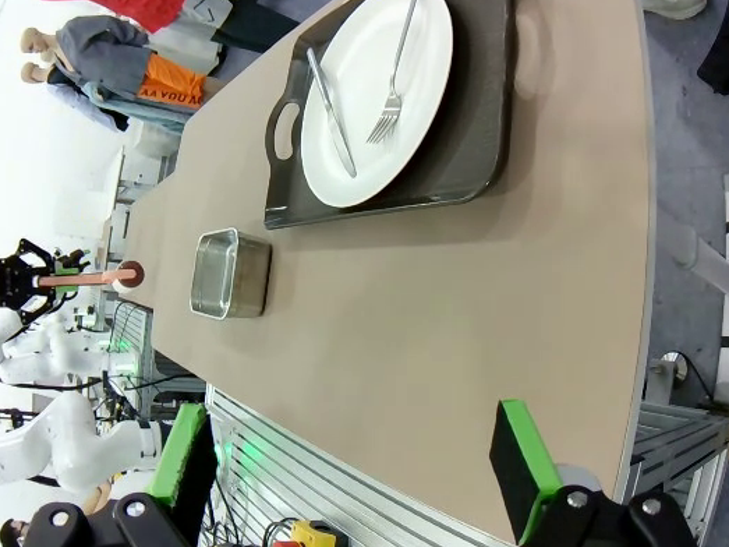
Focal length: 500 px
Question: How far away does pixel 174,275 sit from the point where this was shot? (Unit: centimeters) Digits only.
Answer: 109.7

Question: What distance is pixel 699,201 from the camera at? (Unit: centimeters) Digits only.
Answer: 98.8

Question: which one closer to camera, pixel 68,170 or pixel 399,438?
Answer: pixel 399,438

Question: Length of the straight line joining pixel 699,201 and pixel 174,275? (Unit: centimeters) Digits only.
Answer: 122.6

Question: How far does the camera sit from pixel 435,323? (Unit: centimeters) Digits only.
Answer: 41.9

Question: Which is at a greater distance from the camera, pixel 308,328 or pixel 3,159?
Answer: pixel 3,159

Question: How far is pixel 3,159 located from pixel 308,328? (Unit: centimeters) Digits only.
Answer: 464.6

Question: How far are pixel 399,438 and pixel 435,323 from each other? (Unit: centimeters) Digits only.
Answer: 10.9

